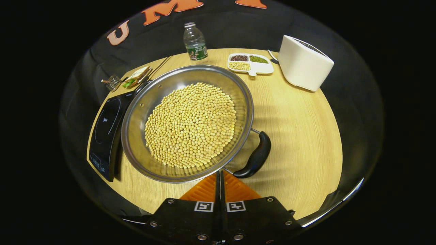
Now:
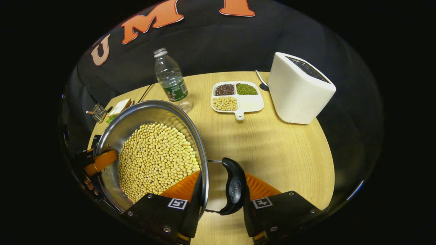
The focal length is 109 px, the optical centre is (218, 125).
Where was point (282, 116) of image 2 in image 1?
[290, 80]
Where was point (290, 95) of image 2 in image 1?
[292, 66]
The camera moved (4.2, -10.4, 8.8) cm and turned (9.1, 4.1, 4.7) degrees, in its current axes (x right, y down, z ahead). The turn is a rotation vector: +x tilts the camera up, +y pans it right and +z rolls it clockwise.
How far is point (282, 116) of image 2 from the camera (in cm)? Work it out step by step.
Match in image 1: (290, 80)
Lens distortion: too large to triangulate
Estimated depth ≈ 20.1 cm
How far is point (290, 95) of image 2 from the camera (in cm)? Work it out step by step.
Match in image 1: (292, 66)
Lens distortion: too large to triangulate
Estimated depth ≈ 16.3 cm
